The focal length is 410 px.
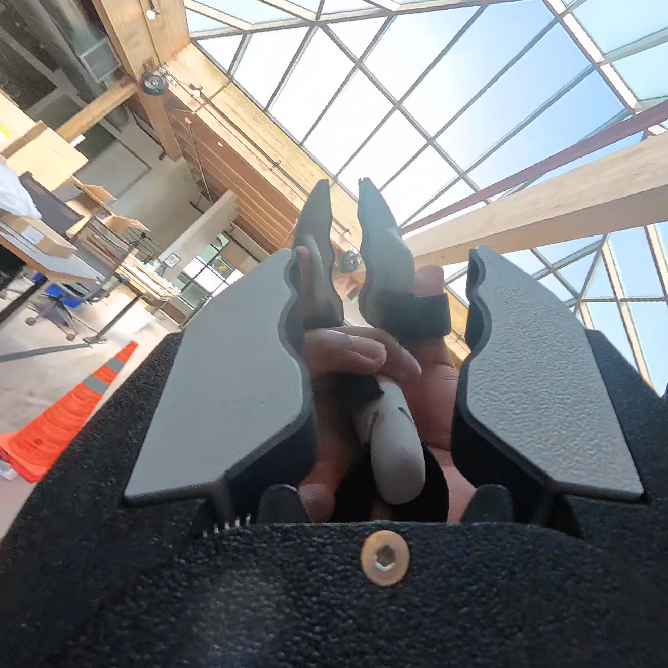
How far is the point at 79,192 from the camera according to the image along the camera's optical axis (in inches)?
163.80

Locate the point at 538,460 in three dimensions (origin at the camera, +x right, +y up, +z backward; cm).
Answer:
(3.3, -1.9, -6.4)

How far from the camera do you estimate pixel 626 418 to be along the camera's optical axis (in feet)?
0.222

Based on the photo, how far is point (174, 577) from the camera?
55mm

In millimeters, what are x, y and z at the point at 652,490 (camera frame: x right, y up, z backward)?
(48, -23, -58)

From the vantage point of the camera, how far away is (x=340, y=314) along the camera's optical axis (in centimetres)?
24.9

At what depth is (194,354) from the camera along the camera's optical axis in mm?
91

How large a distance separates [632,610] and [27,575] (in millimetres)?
73

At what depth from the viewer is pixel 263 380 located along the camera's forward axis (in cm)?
8.3

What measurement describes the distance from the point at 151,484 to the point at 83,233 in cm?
453.7

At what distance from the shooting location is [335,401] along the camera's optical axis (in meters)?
0.201

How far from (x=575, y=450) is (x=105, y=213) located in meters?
5.126

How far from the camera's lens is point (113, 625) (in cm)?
5.3

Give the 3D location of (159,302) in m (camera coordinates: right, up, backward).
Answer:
(-1.813, 0.407, -4.655)

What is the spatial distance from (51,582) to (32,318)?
461.5 cm

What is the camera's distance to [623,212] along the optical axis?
2.006 metres
